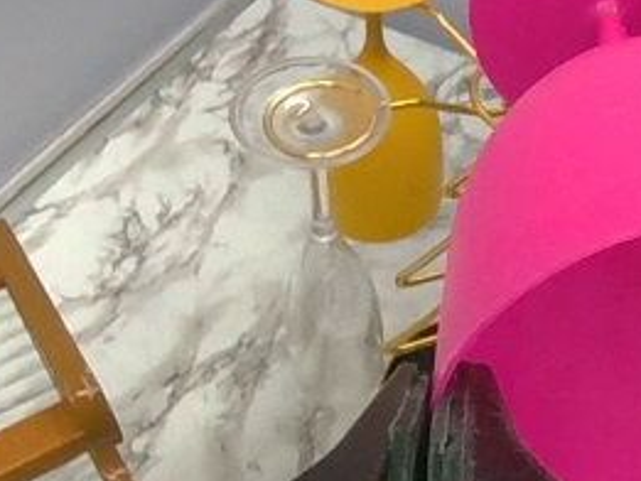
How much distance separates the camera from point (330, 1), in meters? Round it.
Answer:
0.48 meters
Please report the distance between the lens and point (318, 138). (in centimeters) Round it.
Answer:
42 centimeters
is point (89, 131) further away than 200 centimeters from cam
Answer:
no
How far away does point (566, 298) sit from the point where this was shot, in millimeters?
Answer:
184 millimeters
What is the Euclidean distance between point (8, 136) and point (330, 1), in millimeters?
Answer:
441 millimeters
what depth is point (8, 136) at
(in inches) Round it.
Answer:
33 inches
